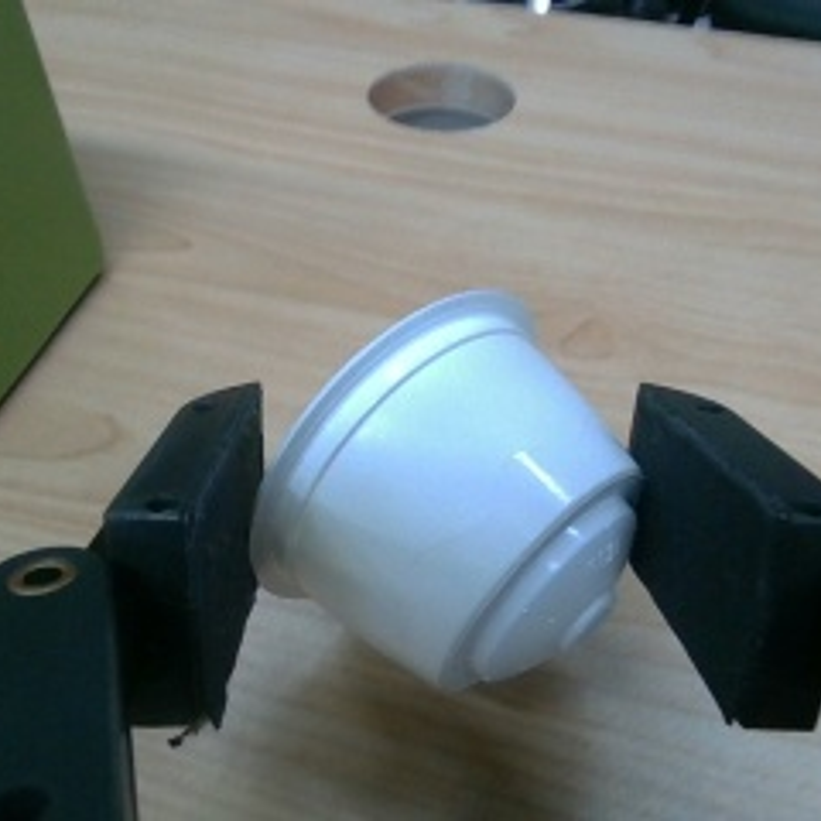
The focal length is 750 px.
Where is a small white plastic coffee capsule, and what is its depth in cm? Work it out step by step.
Position in the image: (446, 518)
Edge pixels: (343, 375), (542, 657)
Apparent size = sqrt((542 - 343)^2 + (657 - 375)^2) = 345 px
Actual size ≈ 3.8 cm
Depth = focal length * actual size / apparent size = 750 * 3.8 / 345 = 8.3 cm
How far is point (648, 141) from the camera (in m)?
0.23
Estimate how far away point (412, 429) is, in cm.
7.9
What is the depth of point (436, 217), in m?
0.20
